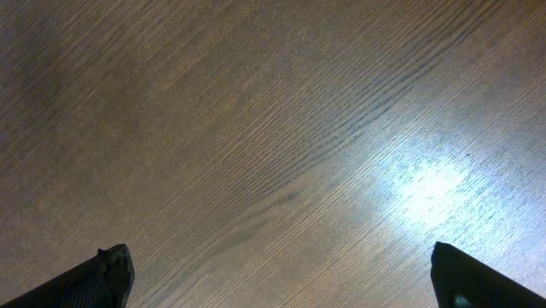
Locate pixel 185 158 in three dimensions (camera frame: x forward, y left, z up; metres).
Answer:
(0.237, 0.070, -0.004)

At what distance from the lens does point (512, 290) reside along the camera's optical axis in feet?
0.213

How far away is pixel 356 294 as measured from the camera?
0.281 m

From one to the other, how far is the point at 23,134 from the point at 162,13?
0.138 meters

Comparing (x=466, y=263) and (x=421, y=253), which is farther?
(x=421, y=253)

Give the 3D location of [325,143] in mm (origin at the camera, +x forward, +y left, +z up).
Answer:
(248, -44, 9)

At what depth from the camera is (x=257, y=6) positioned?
221 millimetres

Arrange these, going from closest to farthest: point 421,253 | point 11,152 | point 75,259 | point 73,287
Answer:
1. point 73,287
2. point 11,152
3. point 75,259
4. point 421,253

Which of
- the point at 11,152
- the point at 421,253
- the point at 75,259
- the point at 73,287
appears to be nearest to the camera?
the point at 73,287

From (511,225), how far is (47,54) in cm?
42.7

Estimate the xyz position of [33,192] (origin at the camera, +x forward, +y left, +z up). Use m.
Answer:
(0.229, 0.186, -0.030)

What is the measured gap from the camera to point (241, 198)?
249mm

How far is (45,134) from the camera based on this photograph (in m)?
0.222

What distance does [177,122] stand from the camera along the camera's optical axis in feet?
0.758

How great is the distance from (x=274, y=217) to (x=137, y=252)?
0.388 ft

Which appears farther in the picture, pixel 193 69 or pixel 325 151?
pixel 325 151

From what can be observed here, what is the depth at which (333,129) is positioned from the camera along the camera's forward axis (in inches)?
9.69

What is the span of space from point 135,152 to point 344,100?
6.77 inches

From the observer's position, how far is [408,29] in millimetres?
237

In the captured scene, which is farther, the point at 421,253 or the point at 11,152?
the point at 421,253

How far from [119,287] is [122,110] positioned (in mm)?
169

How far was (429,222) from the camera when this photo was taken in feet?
0.900

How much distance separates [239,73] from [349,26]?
9.4 centimetres
